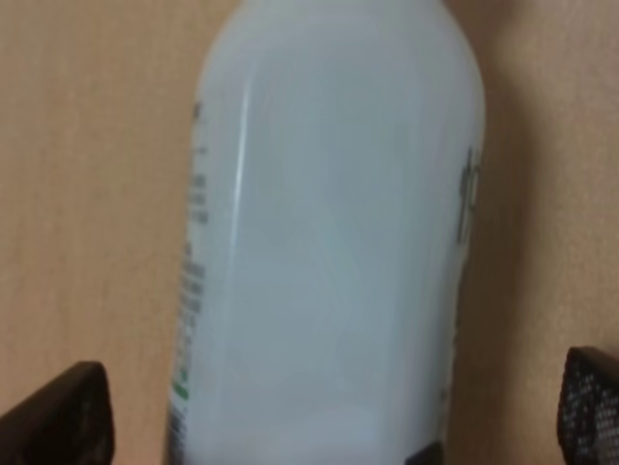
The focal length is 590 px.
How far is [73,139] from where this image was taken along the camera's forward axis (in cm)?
17.0

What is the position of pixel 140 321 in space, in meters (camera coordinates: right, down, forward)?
(-0.049, 0.025, 0.169)

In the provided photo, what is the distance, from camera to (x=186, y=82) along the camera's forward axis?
16.8cm

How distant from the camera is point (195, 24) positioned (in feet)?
0.549

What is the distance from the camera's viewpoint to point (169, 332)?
0.553ft

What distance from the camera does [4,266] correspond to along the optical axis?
0.559 ft

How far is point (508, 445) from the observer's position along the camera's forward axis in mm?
155

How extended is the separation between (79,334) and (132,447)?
0.035 meters

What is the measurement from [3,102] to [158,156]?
47 millimetres

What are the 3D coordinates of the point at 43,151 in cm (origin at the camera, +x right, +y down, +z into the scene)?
(-7.7, -2.3, 17.0)

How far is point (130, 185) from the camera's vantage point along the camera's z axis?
0.555 ft

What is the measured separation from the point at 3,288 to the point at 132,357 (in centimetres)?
4.2

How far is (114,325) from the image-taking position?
0.554 feet

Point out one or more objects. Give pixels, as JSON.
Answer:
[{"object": "bottle", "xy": [329, 233]}]
